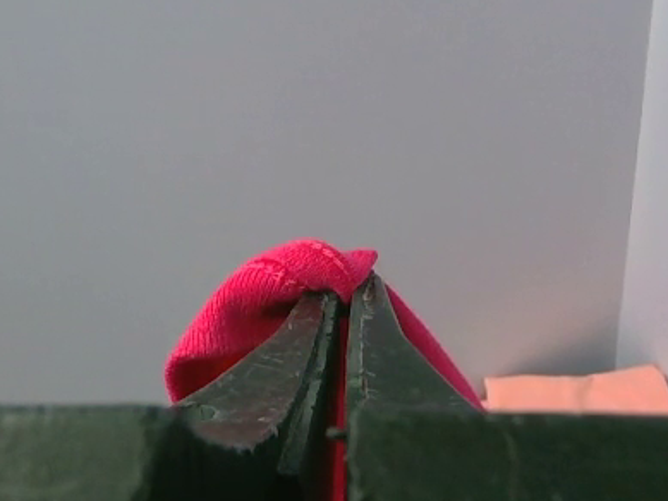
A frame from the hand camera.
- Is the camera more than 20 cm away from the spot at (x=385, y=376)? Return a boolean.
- False
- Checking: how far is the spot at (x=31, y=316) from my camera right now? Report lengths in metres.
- About 0.643 m.
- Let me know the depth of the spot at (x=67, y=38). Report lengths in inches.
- Close to 20.5 in.
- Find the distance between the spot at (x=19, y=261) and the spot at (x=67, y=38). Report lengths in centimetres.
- About 20.8 cm.
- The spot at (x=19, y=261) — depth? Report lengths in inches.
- 24.0 in from the camera.
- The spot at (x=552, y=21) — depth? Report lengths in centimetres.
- I'd say 61.6 cm.
